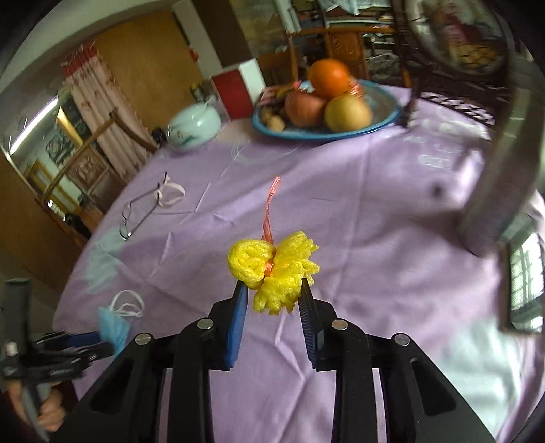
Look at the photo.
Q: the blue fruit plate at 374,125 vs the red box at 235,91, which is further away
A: red box
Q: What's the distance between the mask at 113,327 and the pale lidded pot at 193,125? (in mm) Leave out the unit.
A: 414
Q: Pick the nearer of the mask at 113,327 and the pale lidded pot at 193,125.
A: mask
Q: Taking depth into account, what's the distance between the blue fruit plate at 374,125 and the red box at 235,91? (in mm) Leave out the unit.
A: 330
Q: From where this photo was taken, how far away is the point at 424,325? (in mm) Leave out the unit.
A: 137
